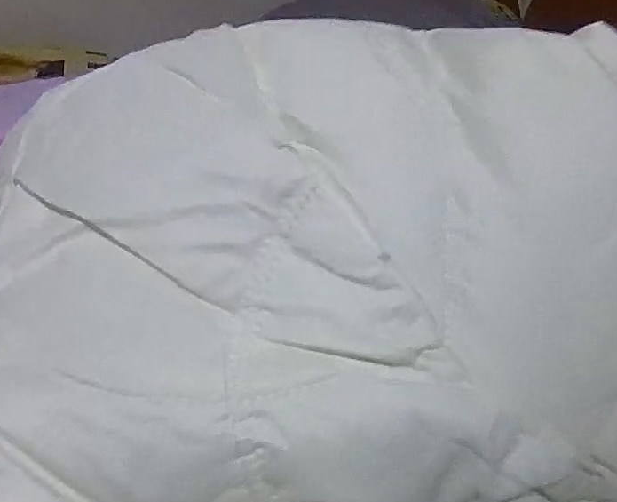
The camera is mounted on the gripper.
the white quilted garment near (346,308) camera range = 0.142 m.
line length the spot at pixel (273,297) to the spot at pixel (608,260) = 0.080 m.
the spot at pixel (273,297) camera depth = 0.143 m.
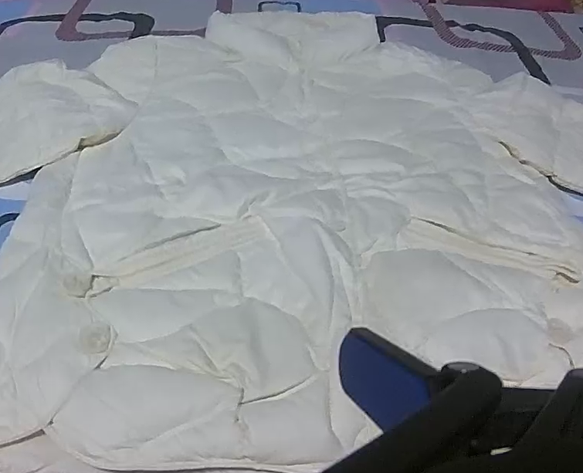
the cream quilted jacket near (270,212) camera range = 0.470 m.
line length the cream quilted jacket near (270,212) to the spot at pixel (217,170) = 0.083 m.
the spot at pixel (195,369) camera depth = 0.364 m.
